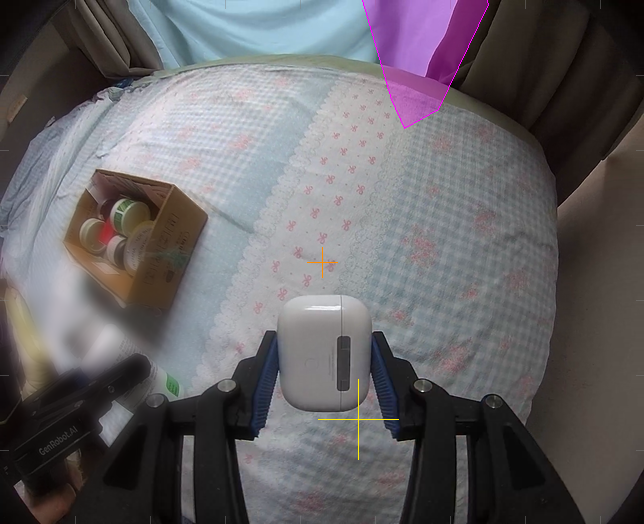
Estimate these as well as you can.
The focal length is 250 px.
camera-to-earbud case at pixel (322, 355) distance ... 10.5 cm
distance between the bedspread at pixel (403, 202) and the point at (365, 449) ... 34.2 cm
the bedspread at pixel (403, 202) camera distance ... 33.1 cm
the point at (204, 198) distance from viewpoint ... 36.3 cm
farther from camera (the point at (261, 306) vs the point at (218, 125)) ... the point at (218, 125)
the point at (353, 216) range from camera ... 33.3 cm
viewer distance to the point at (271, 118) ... 39.4 cm
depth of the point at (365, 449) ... 25.8 cm
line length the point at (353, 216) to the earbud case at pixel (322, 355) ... 25.9 cm
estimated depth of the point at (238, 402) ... 7.2 cm
